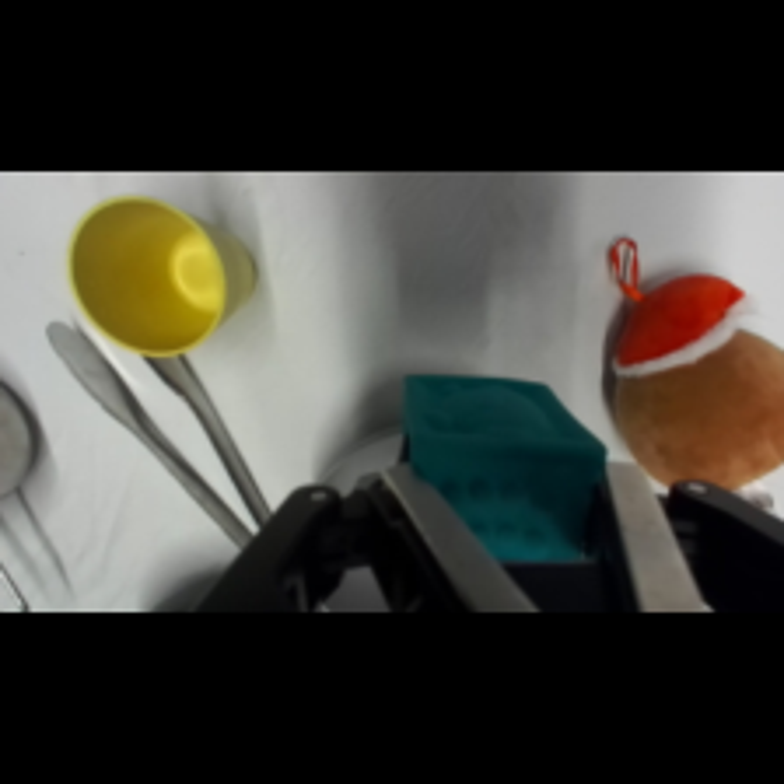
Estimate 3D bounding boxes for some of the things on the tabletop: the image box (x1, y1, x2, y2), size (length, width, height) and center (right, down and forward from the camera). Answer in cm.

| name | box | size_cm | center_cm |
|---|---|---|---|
| yellow cup | [70, 196, 256, 357] | [8.1, 7.5, 7.8] | [-12.3, -6.9, 25.2] |
| metal utensil | [46, 322, 252, 550] | [20.4, 1.6, 2.5] | [-17.2, 3.8, 31.2] |

